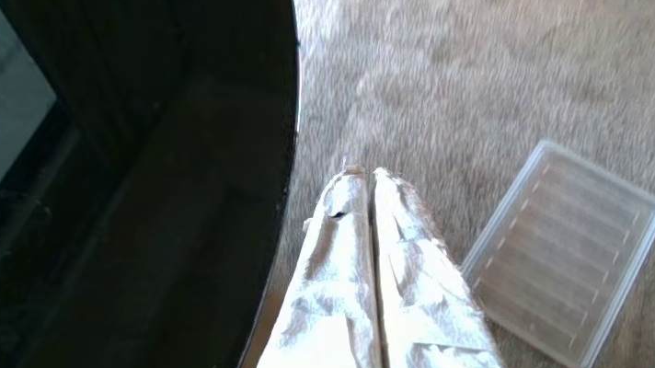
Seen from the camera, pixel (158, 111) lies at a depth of 32.0 centimeters.
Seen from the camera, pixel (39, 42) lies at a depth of 34.1 centimeters.
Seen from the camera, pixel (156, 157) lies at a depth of 30.5 centimeters.
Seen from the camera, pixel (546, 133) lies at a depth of 84.6 centimeters.
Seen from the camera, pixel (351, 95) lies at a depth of 86.8 centimeters.
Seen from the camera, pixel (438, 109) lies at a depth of 86.0 centimeters.
